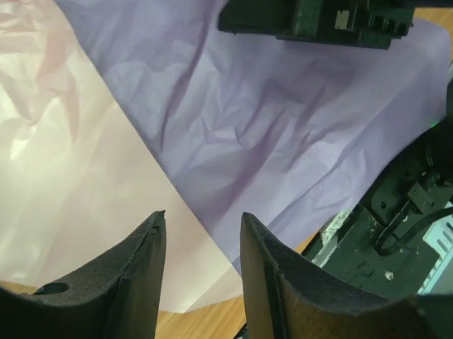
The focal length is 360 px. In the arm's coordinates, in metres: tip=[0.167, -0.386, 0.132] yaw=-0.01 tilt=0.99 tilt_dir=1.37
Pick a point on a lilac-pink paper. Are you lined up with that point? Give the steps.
Lilac-pink paper: pixel (275, 120)
Where the gripper would land, going straight down: (155, 211)
Gap right in the picture ≈ 0.090 m
Gap up in the picture ≈ 0.073 m
Picture right, in the arm's axes = (cos(yaw), sin(yaw)) = (cos(-0.01), sin(-0.01)) = (1.000, -0.010)
Picture up, in the arm's axes = (-sin(yaw), cos(yaw)) = (0.010, 1.000)
Move = gap right × picture right + gap up × picture up = 0.090 × (1.000, -0.010) + 0.073 × (0.010, 1.000) = (0.091, 0.072) m
New position = tip + move = (0.167, -0.386) + (0.091, 0.072) = (0.258, -0.314) m
Length of the move = √(0.091² + 0.072²) = 0.116 m
Lined up (within 0.02 m)? 0.116 ≥ 0.02, so no
